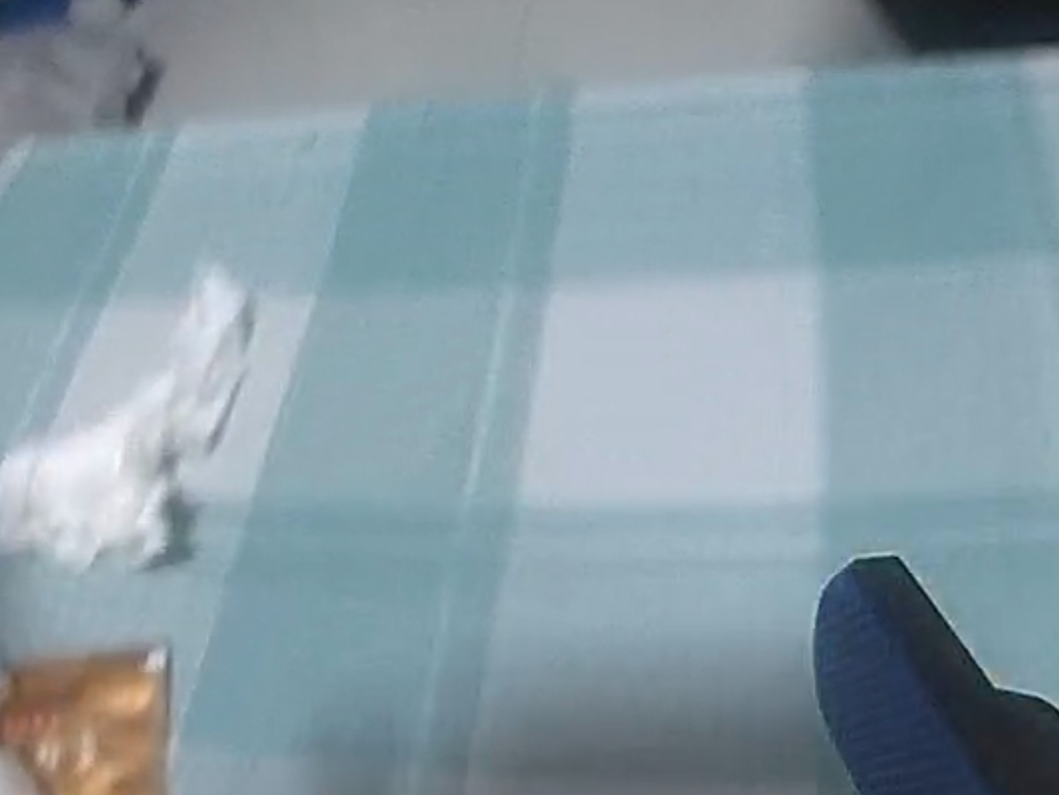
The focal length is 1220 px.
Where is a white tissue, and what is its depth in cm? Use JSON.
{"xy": [92, 492], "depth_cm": 31.4}
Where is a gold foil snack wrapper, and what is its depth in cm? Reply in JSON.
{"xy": [92, 726], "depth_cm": 27.6}
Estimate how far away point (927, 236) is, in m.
0.31
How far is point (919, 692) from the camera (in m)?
0.09
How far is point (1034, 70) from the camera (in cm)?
34.1
